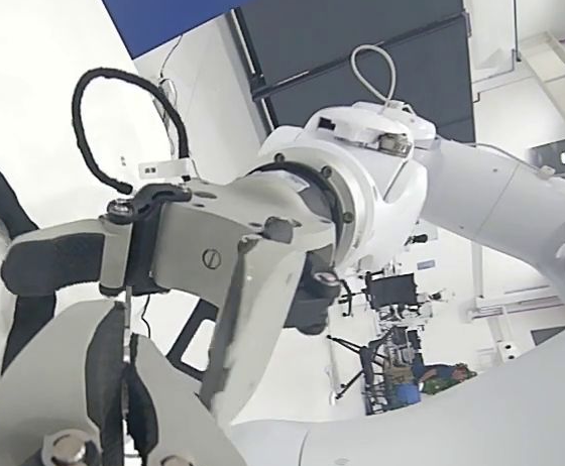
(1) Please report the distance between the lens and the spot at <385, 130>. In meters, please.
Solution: 0.360 meters
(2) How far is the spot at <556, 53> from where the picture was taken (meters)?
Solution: 7.503 meters
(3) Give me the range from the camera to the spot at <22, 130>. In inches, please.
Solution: 16.8 inches
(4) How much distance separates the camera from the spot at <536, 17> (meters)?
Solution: 7.277 meters
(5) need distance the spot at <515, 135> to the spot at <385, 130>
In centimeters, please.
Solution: 769.5 centimeters
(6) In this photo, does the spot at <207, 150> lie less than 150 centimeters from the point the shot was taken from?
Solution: no
